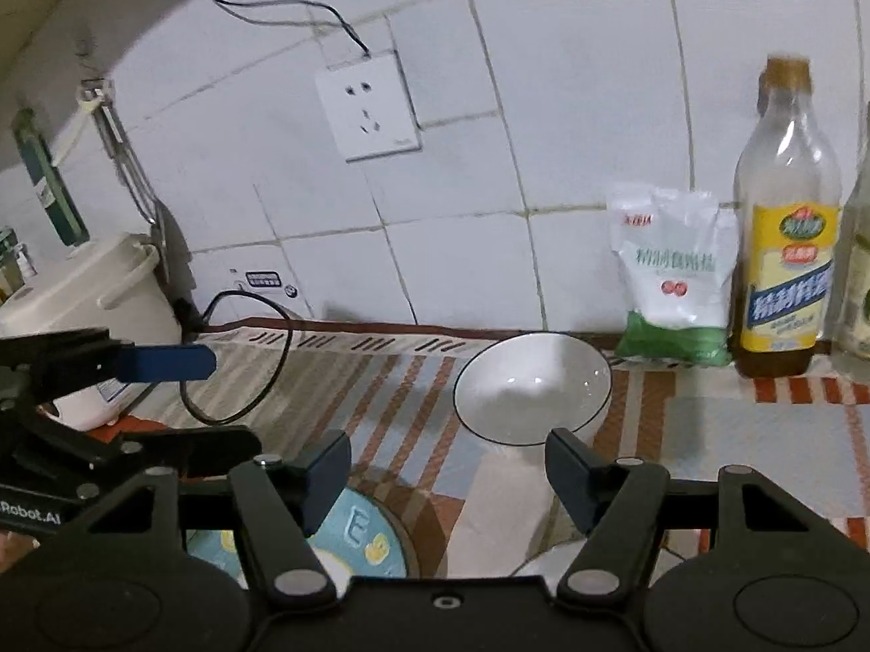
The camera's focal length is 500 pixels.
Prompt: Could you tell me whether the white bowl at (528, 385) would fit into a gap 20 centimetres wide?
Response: yes

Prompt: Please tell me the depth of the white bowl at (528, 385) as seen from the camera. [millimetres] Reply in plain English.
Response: The range from the camera to the white bowl at (528, 385) is 402 millimetres.

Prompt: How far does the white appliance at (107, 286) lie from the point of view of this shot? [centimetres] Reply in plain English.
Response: Relative to the camera, the white appliance at (107, 286) sits at a depth of 53.4 centimetres.

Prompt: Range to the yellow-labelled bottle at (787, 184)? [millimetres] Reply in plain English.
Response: The yellow-labelled bottle at (787, 184) is at a depth of 271 millimetres.

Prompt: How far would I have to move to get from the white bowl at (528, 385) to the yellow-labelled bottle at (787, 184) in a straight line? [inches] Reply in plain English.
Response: Measured point to point, the white bowl at (528, 385) and the yellow-labelled bottle at (787, 184) are 10.1 inches apart.

